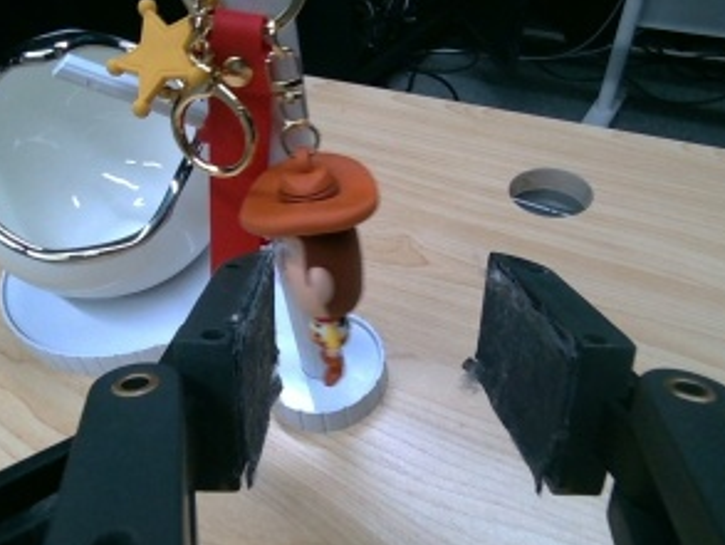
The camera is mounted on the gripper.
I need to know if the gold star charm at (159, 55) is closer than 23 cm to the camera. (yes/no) yes
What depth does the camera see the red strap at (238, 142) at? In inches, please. about 5.6 in
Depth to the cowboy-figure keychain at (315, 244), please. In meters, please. about 0.143 m
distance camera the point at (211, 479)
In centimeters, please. about 7.7 cm
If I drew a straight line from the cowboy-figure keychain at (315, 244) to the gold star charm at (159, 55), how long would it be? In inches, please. about 2.4 in
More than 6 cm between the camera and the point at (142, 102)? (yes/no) yes
